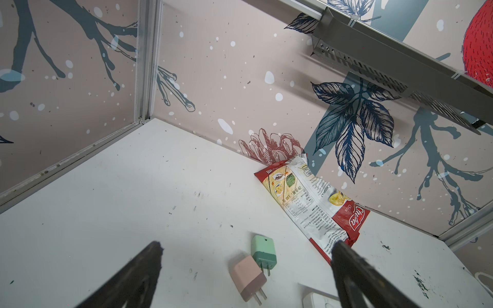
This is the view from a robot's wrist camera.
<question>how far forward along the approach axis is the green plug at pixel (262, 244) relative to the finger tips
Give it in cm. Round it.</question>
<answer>15</answer>
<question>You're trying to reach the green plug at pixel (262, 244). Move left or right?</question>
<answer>right</answer>
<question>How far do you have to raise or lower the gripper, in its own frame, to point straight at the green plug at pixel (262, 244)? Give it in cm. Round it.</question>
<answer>21 down</answer>
